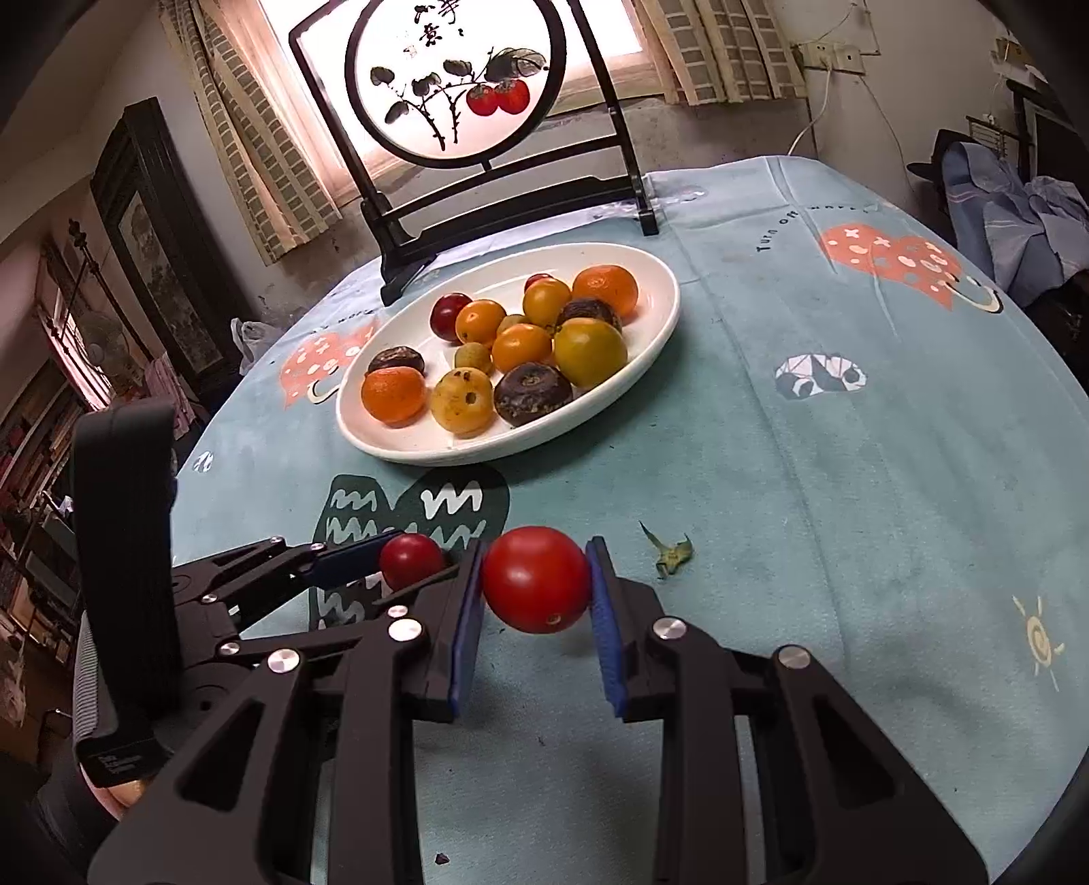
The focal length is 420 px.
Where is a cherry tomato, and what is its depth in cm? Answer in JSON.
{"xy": [444, 314], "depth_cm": 31.5}
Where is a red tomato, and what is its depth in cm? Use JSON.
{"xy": [535, 572], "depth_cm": 10.1}
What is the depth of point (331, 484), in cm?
27.2
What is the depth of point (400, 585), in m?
0.175
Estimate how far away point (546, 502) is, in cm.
20.2
